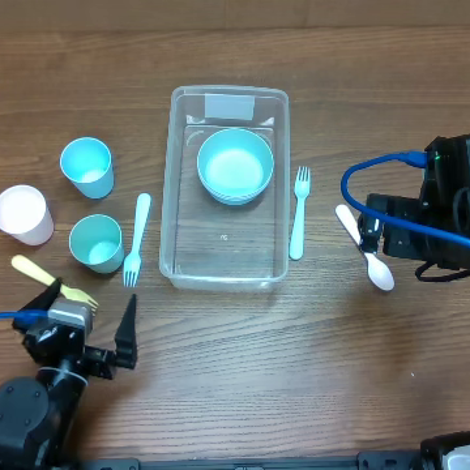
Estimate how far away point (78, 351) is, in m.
0.671
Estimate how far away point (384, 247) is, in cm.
65.5
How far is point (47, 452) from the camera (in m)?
0.635
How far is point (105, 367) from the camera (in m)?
0.687
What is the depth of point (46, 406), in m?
0.573
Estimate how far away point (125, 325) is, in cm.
69.5
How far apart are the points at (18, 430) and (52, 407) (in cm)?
3.9
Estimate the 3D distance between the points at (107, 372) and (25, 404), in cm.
14.0
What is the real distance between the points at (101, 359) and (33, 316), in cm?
10.1
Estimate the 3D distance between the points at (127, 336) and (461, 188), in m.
0.389
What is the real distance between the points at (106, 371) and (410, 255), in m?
0.371
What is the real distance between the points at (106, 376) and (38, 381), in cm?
14.0
